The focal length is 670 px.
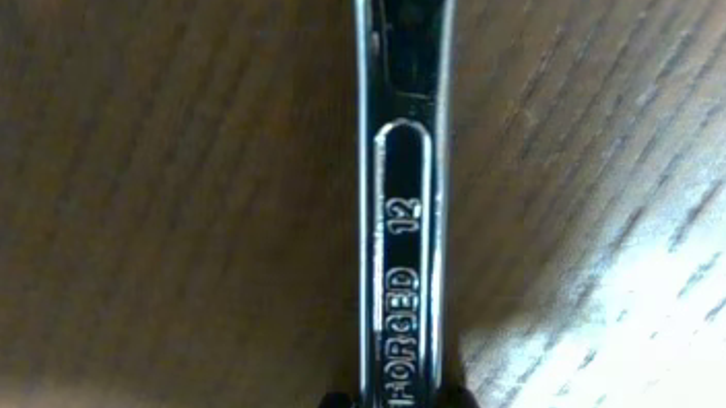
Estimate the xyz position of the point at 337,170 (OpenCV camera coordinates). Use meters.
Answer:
(-0.003, -0.004, 0.083)

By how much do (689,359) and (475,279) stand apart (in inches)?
1.25

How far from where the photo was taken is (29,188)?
0.290 feet

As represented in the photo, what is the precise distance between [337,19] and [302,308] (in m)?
0.039

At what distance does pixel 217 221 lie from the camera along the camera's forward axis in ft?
0.288

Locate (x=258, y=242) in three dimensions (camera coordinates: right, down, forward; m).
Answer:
(-0.014, 0.005, 0.088)

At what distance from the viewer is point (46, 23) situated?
0.080 metres

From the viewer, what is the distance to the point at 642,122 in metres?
0.078

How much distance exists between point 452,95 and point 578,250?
26 millimetres

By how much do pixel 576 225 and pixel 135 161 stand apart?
5.6 cm

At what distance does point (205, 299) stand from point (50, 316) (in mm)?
23

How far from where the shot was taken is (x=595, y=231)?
0.084 metres

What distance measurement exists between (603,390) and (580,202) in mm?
29

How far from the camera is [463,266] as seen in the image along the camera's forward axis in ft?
0.286

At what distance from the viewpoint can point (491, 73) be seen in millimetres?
78

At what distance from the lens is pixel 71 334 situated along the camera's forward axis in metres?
0.097

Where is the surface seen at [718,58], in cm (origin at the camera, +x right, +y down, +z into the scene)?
(4.1, -1.7, 7.5)

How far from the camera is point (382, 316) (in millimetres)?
84
